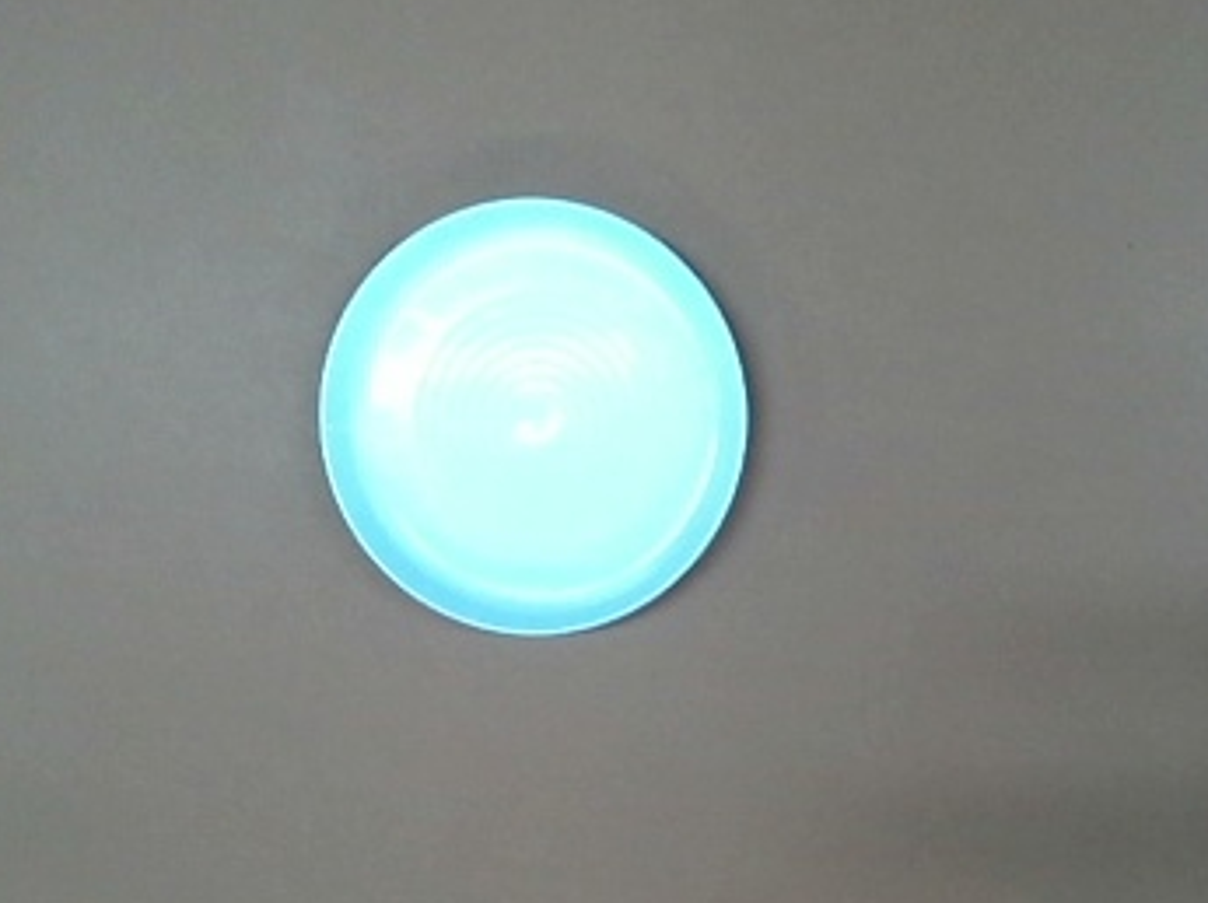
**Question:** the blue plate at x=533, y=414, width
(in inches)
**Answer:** 7.3

